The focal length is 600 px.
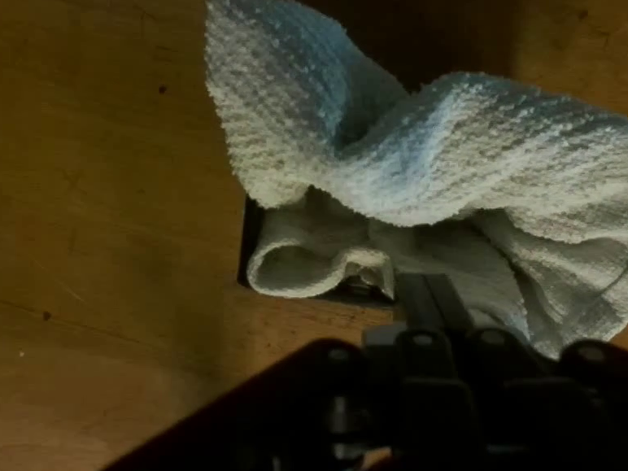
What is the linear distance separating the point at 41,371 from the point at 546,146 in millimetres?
363

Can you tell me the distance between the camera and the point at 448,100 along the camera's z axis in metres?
0.19

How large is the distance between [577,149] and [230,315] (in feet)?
0.85

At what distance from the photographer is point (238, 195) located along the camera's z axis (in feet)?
1.23

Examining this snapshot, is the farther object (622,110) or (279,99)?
(622,110)

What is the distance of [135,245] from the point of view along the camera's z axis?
0.39m

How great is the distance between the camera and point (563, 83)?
34.7 cm

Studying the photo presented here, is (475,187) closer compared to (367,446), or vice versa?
(367,446)

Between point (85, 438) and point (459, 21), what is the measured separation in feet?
1.21

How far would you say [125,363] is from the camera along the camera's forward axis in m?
0.41

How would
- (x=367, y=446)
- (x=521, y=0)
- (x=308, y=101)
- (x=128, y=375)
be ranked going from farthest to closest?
1. (x=128, y=375)
2. (x=521, y=0)
3. (x=308, y=101)
4. (x=367, y=446)

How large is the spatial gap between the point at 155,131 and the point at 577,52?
25.6 centimetres

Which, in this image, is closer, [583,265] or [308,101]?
[308,101]

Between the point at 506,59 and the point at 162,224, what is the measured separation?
23.3cm

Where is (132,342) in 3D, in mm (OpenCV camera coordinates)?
(-122, 72, 402)

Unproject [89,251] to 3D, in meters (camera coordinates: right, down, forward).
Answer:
(-0.147, 0.011, 0.391)

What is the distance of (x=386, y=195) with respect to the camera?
0.19 metres

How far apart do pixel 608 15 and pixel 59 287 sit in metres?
0.38

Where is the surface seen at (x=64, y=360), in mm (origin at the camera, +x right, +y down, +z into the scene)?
(-170, 85, 408)

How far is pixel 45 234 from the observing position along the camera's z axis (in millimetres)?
391

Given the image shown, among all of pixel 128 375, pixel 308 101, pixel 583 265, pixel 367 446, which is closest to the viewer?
pixel 367 446

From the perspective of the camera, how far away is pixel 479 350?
0.13m

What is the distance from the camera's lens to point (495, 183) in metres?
0.20
